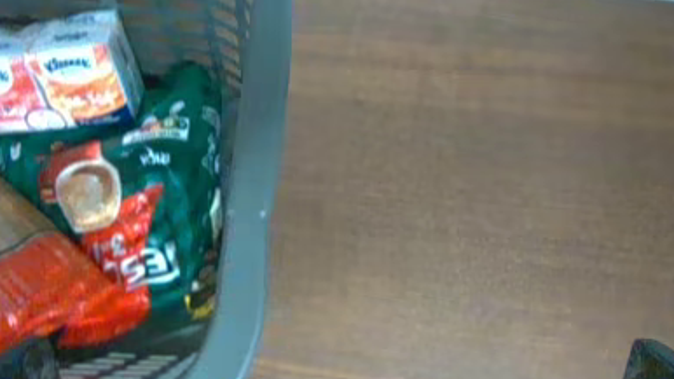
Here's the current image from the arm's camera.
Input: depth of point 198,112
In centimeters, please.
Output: 41.4 cm.
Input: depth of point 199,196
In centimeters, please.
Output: 40.1 cm.
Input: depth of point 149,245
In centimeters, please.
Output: 40.0 cm.
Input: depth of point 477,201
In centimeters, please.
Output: 51.8 cm.
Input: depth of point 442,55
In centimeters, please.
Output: 55.7 cm.
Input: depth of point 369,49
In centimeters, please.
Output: 55.6 cm.
